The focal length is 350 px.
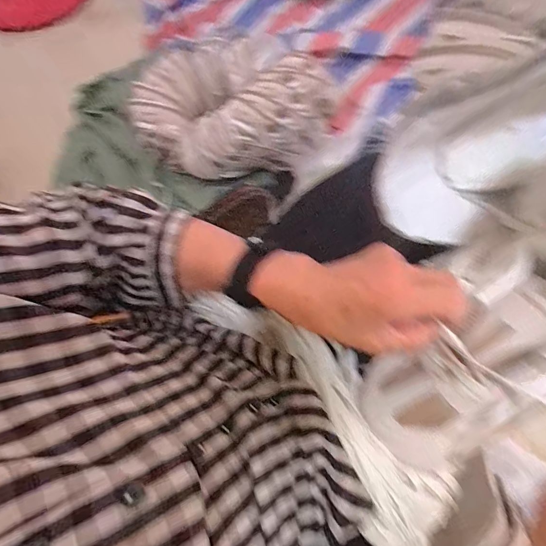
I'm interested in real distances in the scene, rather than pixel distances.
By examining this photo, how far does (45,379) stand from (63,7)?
2.00m

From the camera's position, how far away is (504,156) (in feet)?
1.00

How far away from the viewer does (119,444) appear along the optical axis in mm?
198

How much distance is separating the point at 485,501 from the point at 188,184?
988 mm

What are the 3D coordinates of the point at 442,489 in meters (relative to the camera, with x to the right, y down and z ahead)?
(0.143, 0.182, 0.272)

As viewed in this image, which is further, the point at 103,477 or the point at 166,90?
the point at 166,90

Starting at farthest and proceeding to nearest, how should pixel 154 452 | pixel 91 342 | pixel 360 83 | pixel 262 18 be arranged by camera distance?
pixel 262 18
pixel 360 83
pixel 91 342
pixel 154 452

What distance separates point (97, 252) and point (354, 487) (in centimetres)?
27.5

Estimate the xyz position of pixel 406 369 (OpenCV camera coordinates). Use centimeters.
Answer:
(12.0, 8.7, 29.8)

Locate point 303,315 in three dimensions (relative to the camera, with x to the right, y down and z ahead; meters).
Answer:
(0.024, 0.032, 0.260)

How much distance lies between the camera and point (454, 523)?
44.6 centimetres

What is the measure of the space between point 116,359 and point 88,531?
0.336 ft

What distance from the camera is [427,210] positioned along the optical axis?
1.017ft

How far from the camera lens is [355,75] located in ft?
3.94

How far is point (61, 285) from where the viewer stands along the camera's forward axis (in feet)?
0.91

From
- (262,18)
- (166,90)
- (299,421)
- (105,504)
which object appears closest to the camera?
(105,504)

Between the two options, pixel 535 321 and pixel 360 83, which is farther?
pixel 360 83

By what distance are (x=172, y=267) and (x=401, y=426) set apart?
0.23 metres

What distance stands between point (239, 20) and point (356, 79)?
53.8 cm

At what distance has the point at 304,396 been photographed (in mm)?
297

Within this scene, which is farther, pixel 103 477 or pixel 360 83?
pixel 360 83

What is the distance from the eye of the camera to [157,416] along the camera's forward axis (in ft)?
0.71

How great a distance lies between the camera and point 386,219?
297 millimetres
